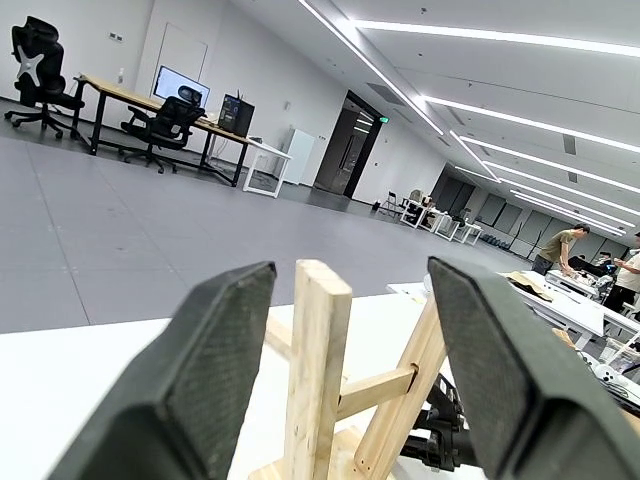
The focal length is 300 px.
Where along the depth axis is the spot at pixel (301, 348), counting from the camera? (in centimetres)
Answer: approximately 19.8 cm
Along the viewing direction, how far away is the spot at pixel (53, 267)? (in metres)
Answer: approximately 1.369 m
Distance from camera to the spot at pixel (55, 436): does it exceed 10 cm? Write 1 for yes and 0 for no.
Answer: 1
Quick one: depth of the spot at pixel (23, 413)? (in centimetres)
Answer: approximately 26.4 cm
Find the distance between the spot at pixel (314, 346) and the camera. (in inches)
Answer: approximately 7.4 in
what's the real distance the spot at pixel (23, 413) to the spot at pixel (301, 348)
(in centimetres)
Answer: approximately 27.7 cm
